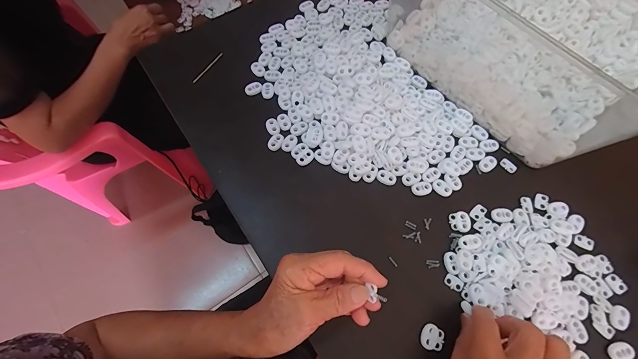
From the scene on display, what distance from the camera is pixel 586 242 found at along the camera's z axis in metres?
0.322

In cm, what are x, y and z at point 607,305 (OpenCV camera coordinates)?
(28.8, 12.5, 29.9)

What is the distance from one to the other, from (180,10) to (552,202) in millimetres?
853

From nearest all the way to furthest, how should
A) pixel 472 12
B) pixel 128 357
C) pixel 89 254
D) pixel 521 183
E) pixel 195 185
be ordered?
pixel 128 357 → pixel 521 183 → pixel 472 12 → pixel 195 185 → pixel 89 254

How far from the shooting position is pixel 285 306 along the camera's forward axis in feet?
0.779

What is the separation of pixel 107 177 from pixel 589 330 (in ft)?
3.476

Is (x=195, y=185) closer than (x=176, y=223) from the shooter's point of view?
Yes

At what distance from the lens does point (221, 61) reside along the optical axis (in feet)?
1.353

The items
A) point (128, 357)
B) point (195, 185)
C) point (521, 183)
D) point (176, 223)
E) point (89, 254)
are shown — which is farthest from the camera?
point (89, 254)

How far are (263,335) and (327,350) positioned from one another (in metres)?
0.081

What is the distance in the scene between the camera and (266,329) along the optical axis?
24.0cm

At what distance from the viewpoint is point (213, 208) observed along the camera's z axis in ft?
3.394

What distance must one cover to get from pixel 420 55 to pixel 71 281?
2.255 metres

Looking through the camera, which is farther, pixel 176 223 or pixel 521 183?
pixel 176 223

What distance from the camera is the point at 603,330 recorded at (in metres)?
0.292

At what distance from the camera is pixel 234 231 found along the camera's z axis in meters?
1.067

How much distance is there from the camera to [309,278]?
0.786 feet

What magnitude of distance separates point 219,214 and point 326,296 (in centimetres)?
87.3

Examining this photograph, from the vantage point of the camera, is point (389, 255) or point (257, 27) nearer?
point (389, 255)

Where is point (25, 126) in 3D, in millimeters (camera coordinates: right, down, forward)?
(-546, -98, 557)

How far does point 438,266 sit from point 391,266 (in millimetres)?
49

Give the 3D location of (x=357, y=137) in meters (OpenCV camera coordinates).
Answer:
(0.045, -0.048, 0.345)

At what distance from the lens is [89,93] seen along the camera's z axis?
23.41 inches
